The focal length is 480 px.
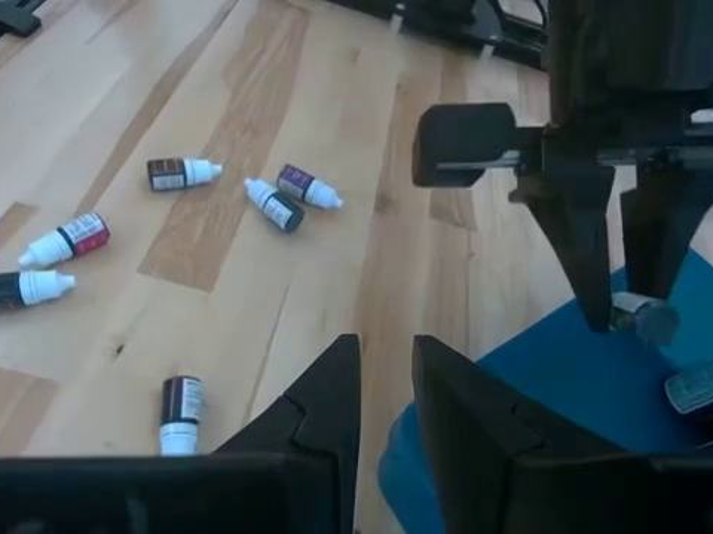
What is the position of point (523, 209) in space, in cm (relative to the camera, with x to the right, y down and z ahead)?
(13.9, -4.8, 40.7)

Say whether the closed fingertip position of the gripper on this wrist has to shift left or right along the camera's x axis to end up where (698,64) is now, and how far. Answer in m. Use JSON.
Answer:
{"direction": "right", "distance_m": 0.105}

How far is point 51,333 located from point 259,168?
0.584ft

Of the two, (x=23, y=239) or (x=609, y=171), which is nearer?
(x=609, y=171)

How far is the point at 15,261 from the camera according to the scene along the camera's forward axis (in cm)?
26.6

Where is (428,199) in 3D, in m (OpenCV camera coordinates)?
(0.056, -0.053, 0.385)

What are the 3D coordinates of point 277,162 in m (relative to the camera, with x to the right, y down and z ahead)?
(-0.061, -0.080, 0.367)

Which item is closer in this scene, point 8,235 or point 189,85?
point 8,235

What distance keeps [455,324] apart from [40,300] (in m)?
0.245

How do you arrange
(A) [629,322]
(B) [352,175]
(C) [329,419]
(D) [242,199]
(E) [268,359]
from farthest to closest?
(B) [352,175] > (D) [242,199] > (E) [268,359] > (A) [629,322] > (C) [329,419]

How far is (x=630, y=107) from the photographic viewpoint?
0.203 meters

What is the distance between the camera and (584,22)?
20.5 cm

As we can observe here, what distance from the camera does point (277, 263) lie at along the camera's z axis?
12.28 inches

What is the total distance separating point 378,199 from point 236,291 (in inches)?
5.35

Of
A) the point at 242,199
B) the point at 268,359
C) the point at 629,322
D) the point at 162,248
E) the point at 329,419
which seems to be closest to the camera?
the point at 329,419

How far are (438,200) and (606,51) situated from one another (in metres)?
0.195

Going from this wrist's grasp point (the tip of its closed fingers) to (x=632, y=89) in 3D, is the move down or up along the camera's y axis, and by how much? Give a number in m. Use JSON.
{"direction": "up", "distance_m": 0.088}

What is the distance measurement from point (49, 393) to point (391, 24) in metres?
0.483

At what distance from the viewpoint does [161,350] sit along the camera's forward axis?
0.258 meters

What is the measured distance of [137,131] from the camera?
349 mm

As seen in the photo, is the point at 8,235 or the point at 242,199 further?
the point at 242,199

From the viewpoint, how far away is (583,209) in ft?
0.706

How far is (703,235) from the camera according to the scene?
45.3cm

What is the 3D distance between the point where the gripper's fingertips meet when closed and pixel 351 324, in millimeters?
191

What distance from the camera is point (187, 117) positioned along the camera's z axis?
0.370 meters

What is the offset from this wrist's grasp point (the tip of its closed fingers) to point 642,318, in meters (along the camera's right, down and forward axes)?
(0.114, 0.003, 0.098)

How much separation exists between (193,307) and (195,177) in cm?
9.6
